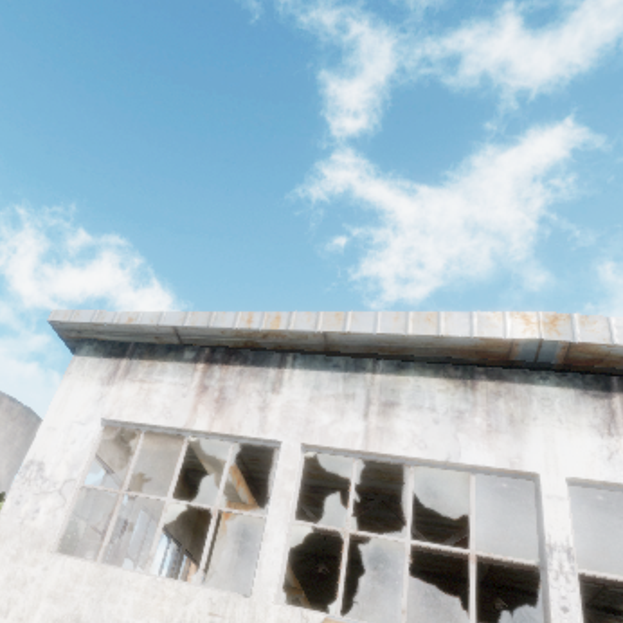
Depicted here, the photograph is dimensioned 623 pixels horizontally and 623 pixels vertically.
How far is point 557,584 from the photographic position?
8652mm

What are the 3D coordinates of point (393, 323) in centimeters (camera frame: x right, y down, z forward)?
(141, 24, 1094)

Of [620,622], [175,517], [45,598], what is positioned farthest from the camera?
[620,622]

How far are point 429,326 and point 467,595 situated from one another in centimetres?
1723

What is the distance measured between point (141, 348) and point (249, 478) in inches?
286

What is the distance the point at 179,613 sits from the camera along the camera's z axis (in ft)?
28.7

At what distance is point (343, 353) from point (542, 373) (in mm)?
3438

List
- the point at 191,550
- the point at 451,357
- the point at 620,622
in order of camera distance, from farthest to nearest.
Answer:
1. the point at 620,622
2. the point at 191,550
3. the point at 451,357

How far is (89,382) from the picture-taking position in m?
11.6

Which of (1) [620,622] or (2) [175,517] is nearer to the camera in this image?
(2) [175,517]

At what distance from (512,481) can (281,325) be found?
24.8ft

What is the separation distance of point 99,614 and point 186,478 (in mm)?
9391

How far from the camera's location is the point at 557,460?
9743 millimetres

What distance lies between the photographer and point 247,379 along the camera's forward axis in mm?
11277

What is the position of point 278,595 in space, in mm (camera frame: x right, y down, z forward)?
(-569, 4408, 8949)

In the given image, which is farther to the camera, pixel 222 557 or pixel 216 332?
pixel 222 557

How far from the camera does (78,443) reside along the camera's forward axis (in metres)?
10.8

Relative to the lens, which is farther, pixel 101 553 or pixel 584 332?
pixel 584 332

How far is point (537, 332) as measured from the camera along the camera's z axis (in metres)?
10.5

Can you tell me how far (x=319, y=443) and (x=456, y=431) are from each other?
2285mm

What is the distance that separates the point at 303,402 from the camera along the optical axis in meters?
10.8

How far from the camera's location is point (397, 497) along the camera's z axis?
1687 cm

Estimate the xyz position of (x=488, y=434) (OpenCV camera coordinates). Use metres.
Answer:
(2.82, 2.06, 10.10)
